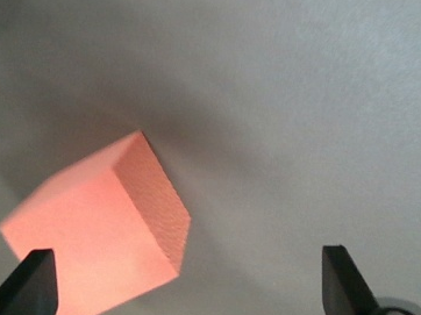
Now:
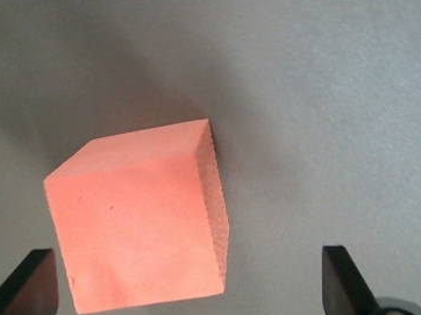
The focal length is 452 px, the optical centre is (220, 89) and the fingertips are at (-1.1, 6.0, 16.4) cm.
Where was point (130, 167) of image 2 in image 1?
[74, 194]
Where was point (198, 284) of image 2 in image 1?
[153, 275]
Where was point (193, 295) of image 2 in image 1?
[150, 286]
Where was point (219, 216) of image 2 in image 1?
[167, 212]
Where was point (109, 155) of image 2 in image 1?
[58, 187]
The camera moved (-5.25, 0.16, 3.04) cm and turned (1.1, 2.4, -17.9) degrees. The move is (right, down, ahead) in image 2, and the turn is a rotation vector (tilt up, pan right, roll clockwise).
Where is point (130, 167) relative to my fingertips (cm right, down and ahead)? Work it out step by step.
Match in image 1: (74, 194)
Lens distortion: small
Without the rotation = (74, 194) rotated by (-1.1, -2.4, 17.9) degrees = (25, 151)
Parallax in x = 25 − 130 = -105 px
Pixels from centre = 25 − 220 = -195 px
Depth = (focal length × move right − pixels from centre × move ahead) ÷ parallax = (452 × (-5.25) − (-195) × 3.04) ÷ (-105) = (-2373 − (-592.8)) ÷ (-105) = -1780.2 ÷ (-105) = 17.0 cm
Right of the camera = (x − centre x) × depth ÷ focal length = (130 − 220) × 17.0 ÷ 452 = -3.4 cm
Down from the camera = (y − centre y) × depth ÷ focal length = (167 − 89) × 17.0 ÷ 452 = 2.9 cm
Offset = (right, down, depth) − fingertips = (-3.4, 2.9, 17.0) − (-1.1, 6.0, 16.4) = (-2.3, -3.1, 0.6) cm
Would closing now pinch that exact spot? no
